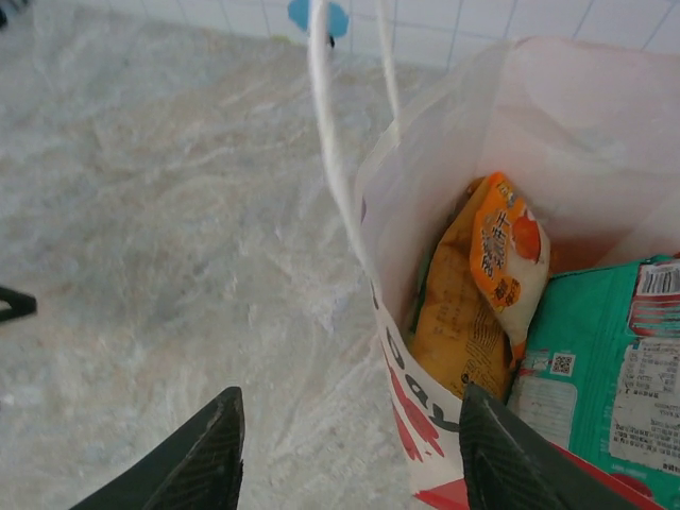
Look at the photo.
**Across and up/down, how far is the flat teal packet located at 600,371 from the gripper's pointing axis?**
12.5 cm right, 6.9 cm down

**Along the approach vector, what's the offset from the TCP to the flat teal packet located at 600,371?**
about 9.1 cm

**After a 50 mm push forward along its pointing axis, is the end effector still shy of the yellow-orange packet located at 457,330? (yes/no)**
yes

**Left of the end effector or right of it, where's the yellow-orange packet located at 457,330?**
right

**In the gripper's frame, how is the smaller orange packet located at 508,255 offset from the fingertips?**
9.3 cm right, 3.5 cm down, 15.2 cm forward

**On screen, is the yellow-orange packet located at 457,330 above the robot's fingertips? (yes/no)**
yes

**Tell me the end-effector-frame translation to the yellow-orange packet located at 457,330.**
6.0 cm right, 6.7 cm down, 12.2 cm forward

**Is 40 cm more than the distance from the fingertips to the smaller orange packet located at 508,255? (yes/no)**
yes

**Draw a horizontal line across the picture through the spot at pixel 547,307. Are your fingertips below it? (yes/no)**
yes

